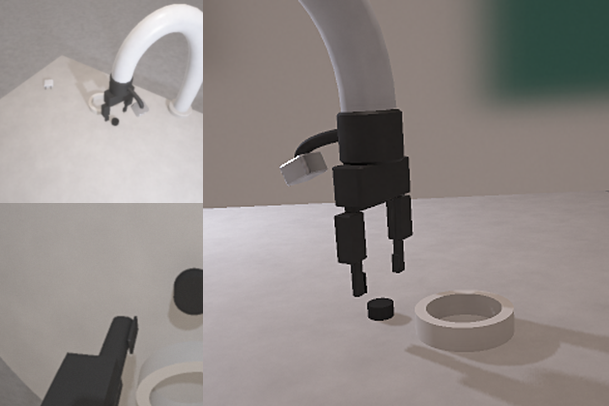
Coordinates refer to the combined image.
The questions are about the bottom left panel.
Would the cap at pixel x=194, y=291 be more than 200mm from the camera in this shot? nope
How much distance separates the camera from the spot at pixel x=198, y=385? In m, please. 0.205
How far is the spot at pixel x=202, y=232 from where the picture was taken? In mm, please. 135
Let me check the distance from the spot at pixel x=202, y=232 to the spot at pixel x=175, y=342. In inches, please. 3.6
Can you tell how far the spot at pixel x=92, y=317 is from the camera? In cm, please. 19.4
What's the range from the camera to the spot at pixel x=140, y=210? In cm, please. 14.1
